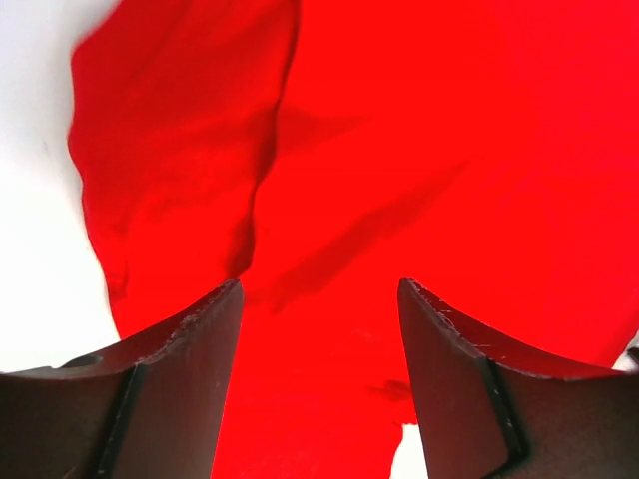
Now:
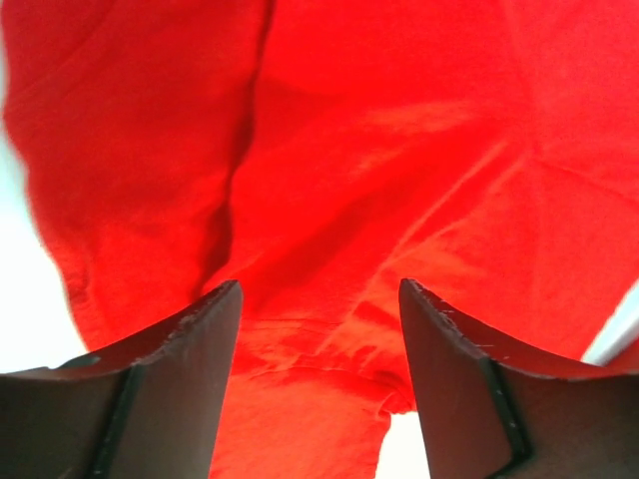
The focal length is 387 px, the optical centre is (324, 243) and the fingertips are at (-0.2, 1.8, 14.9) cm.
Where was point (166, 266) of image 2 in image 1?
[196, 268]
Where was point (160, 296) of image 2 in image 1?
[189, 296]
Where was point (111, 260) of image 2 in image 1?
[148, 262]
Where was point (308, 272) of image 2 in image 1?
[323, 279]
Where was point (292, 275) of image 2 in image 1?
[308, 282]
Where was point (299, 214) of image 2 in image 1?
[315, 226]
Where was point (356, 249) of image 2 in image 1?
[371, 259]
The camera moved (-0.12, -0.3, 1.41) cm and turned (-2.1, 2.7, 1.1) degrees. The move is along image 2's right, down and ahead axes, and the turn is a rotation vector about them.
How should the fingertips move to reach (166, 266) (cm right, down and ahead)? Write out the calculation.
Same point in image 1: (196, 268)
Lens distortion: small
Without the rotation = (196, 268) rotated by (2.1, -2.7, -1.1) degrees = (176, 257)
Shift in x = 176 - 166 = 10 px
Pixels from centre = 176 - 324 = -148 px
Depth = (focal length × move right - pixels from centre × move ahead) / shift = (387 × (-0.12) - (-148) × 1.41) / 10 = (-46.44 - (-208.68)) / 10 = 162.24 / 10 = 16.2 cm
Right of the camera = (x - centre x) × depth / focal length = (166 - 324) × 16.2 / 387 = -6.6 cm
Down from the camera = (y - centre y) × depth / focal length = (266 - 243) × 16.2 / 387 = 1.0 cm
Offset = (right, down, depth) - fingertips = (-6.6, 1.0, 16.2) - (-0.2, 1.8, 14.9) = (-6.4, -0.8, 1.3) cm
Would the fingertips close on that exact spot? no
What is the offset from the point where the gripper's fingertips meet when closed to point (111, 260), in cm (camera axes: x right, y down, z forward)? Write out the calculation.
Same point in image 1: (148, 262)
Lens distortion: small
Without the rotation = (148, 262) rotated by (2.1, -2.7, -1.1) degrees = (126, 252)
Shift in x = 126 - 111 = 15 px
Pixels from centre = 126 - 324 = -198 px
Depth = (focal length × move right - pixels from centre × move ahead) / shift = (387 × (-0.12) - (-198) × 1.41) / 15 = (-46.44 - (-279.18)) / 15 = 232.74 / 15 = 15.5 cm
Right of the camera = (x - centre x) × depth / focal length = (111 - 324) × 15.5 / 387 = -8.5 cm
Down from the camera = (y - centre y) × depth / focal length = (260 - 243) × 15.5 / 387 = 0.7 cm
Offset = (right, down, depth) - fingertips = (-8.5, 0.7, 15.5) - (-0.2, 1.8, 14.9) = (-8.3, -1.1, 0.6) cm
Would the fingertips close on that exact spot? no
